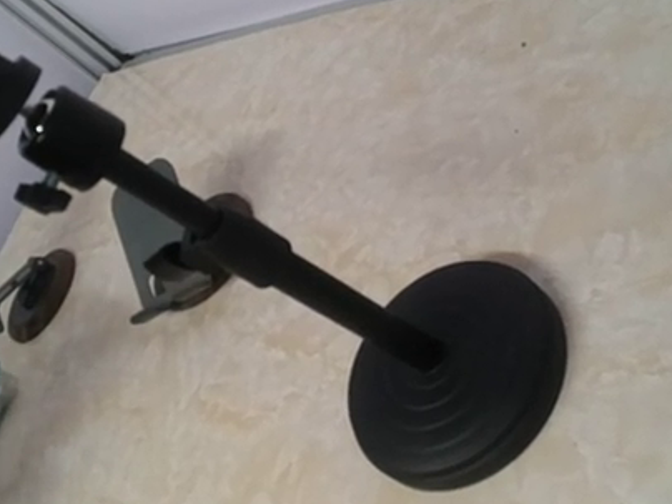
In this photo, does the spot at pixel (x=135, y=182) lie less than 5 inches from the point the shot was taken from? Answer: Nope
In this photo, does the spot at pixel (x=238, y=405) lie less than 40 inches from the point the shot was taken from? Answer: Yep
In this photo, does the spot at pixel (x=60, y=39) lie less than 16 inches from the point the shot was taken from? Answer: Nope
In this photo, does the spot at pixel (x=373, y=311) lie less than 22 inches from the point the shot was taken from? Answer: Yep
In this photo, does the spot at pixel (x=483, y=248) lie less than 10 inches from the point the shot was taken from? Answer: Nope
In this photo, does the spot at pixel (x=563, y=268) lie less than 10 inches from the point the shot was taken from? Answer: Nope
